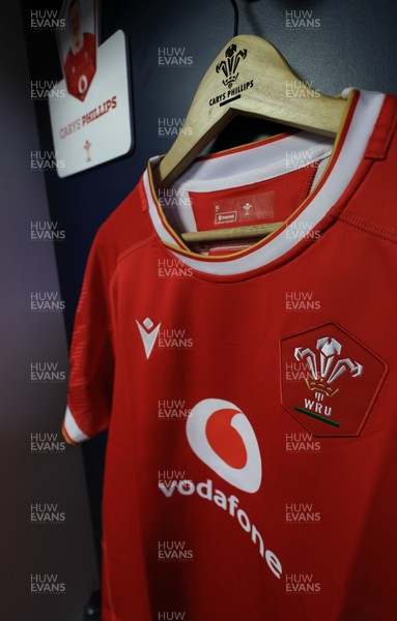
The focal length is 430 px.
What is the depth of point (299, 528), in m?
0.34
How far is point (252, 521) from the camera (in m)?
0.37
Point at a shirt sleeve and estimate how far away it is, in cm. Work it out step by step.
Pixel: (91, 352)
Endpoints: (81, 441), (102, 228)
Span in pixels = √((102 − 81)² + (441 − 228)²) = 214 px
Physical span ≈ 24.9 cm
Distance = focal length × physical span / span in pixels = 430 × 24.9 / 214 = 50.0 cm
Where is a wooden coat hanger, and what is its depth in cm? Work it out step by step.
Pixel: (253, 96)
Endpoints: (180, 235), (286, 61)
Span in pixels = √((286 − 180)² + (235 − 61)²) = 204 px
Physical span ≈ 16.3 cm
Distance = focal length × physical span / span in pixels = 430 × 16.3 / 204 = 34.4 cm
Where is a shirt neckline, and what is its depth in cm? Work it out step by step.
Pixel: (300, 217)
Endpoints: (169, 250), (383, 101)
Span in pixels = √((383 − 169)² + (250 − 101)²) = 261 px
Physical span ≈ 18.8 cm
Distance = focal length × physical span / span in pixels = 430 × 18.8 / 261 = 31.0 cm
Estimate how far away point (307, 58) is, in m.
0.40
